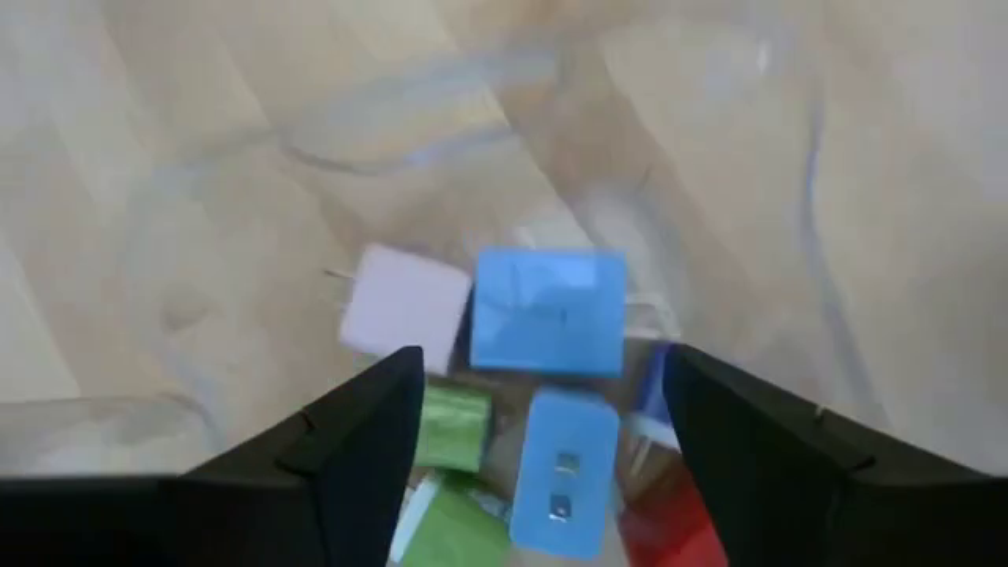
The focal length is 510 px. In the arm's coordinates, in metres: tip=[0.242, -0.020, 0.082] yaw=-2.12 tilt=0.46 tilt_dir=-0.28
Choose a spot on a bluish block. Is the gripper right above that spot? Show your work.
Bluish block: pixel (552, 292)
Where the gripper would land: (558, 351)
Offset right in the picture ≈ -0.002 m
Offset up in the picture ≈ 0.020 m
Picture right, in the arm's axes = (cos(yaw), sin(yaw)) = (cos(-2.12), sin(-2.12)) = (-0.522, -0.853)
Picture up, in the arm's axes = (-sin(yaw), cos(yaw)) = (0.853, -0.522)
Move = offset right × picture right + offset up × picture up = -0.002 × (-0.522, -0.853) + 0.020 × (0.853, -0.522) = (0.018, -0.009) m
Target = tip + move = (0.242, -0.020) + (0.018, -0.009) = (0.260, -0.029) m
Distance to move = √(0.018² + (-0.009)²) = 0.02012 m
Lined up (within 0.02 m)? 0.02012 ≥ 0.02, so no
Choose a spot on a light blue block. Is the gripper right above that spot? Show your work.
Light blue block: pixel (572, 433)
Where the gripper would land: (558, 351)
Offset right in the picture ≈ 0.005 m
Offset up in the picture ≈ -0.022 m
Picture right, in the arm's axes = (cos(yaw), sin(yaw)) = (cos(-2.12), sin(-2.12)) = (-0.522, -0.853)
Picture up, in the arm's axes = (-sin(yaw), cos(yaw)) = (0.853, -0.522)
Move = offset right × picture right + offset up × picture up = 0.005 × (-0.522, -0.853) + (-0.022) × (0.853, -0.522) = (-0.021, 0.007) m
Target = tip + move = (0.242, -0.020) + (-0.021, 0.007) = (0.221, -0.013) m
Distance to move = √((-0.021)² + 0.007²) = 0.022 m
Lined up (within 0.02 m)? 0.022 ≥ 0.02, so no
